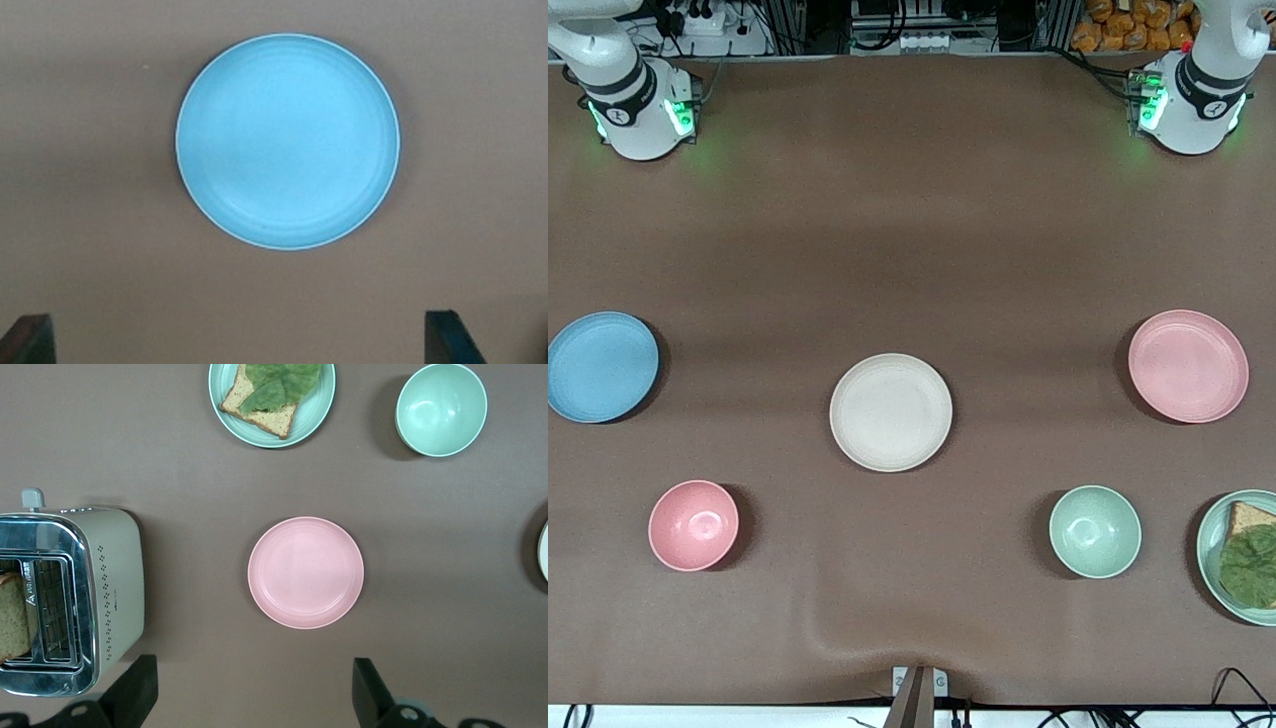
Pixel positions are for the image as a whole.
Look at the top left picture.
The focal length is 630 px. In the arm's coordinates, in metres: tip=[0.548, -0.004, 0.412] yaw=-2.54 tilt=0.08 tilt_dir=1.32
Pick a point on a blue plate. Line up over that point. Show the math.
Blue plate: at (288, 143)
Spot straight below the gripper: (293, 82)
Offset right in the picture ≈ -0.005 m
Offset up in the picture ≈ -0.057 m
Picture right, in the arm's axes = (cos(yaw), sin(yaw)) = (cos(-2.54), sin(-2.54)) = (-0.824, -0.566)
Picture up, in the arm's axes = (-sin(yaw), cos(yaw)) = (0.566, -0.824)
Move = offset right × picture right + offset up × picture up = -0.005 × (-0.824, -0.566) + (-0.057) × (0.566, -0.824) = (-0.028, 0.050) m
New position = tip + move = (0.548, -0.004) + (-0.028, 0.050) = (0.520, 0.046) m
Distance to move = √((-0.028)² + 0.050²) = 0.057 m
Already lined up (within 0.02 m)? 0.057 ≥ 0.02, so no
